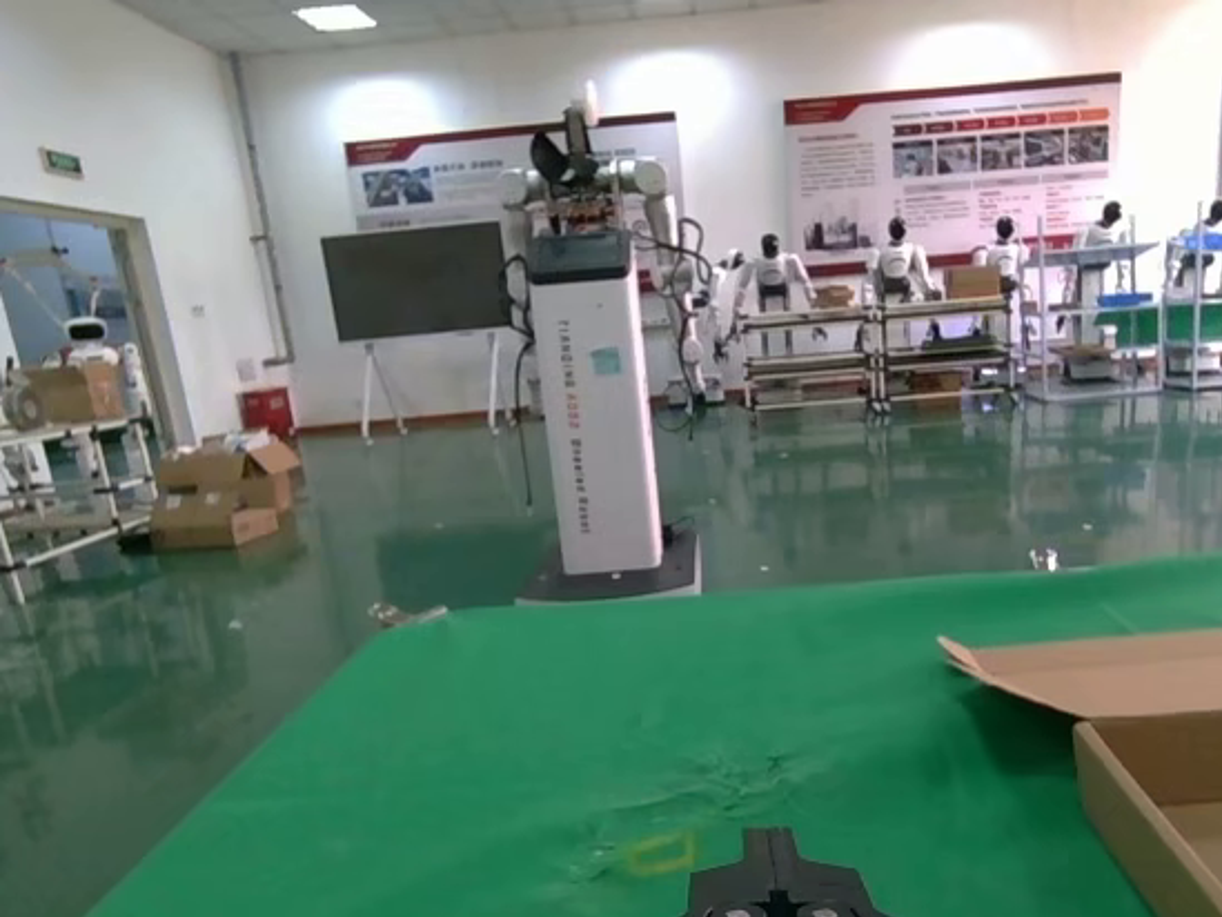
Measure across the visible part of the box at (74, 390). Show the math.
True span ≈ 28.8 cm
Edge pixels: (73, 366), (77, 422)
Span in the image = √((77 − 73)² + (422 − 366)²) = 56 px
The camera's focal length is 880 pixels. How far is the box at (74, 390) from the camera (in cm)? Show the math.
Distance = focal length × true span / span in the image = 880 × 28.8 / 56 = 452.6 cm
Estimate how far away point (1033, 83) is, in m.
6.308
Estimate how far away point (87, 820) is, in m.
2.201
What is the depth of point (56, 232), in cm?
545.2
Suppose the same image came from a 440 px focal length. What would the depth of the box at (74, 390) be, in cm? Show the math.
Distance = focal length × true span / span in the image = 440 × 28.8 / 56 = 226.3 cm
